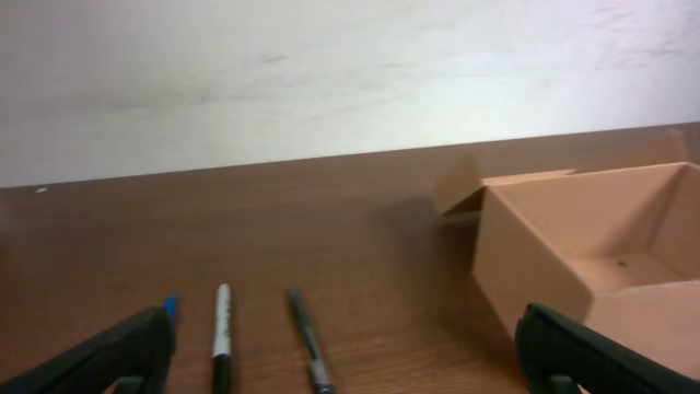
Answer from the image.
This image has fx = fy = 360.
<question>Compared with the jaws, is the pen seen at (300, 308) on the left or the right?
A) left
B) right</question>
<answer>A) left</answer>
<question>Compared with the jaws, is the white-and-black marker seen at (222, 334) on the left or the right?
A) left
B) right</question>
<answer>A) left</answer>
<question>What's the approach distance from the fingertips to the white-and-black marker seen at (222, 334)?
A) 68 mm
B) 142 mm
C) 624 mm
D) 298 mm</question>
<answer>B) 142 mm</answer>
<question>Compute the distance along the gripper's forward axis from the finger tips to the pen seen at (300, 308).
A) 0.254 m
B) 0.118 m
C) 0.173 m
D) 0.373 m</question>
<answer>C) 0.173 m</answer>
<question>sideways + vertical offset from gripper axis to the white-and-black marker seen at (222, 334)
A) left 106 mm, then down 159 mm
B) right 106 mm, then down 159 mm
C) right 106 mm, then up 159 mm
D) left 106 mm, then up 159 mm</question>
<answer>A) left 106 mm, then down 159 mm</answer>
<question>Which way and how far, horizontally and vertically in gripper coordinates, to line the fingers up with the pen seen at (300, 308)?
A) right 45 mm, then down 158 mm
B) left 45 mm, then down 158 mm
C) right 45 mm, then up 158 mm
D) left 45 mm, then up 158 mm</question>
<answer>B) left 45 mm, then down 158 mm</answer>
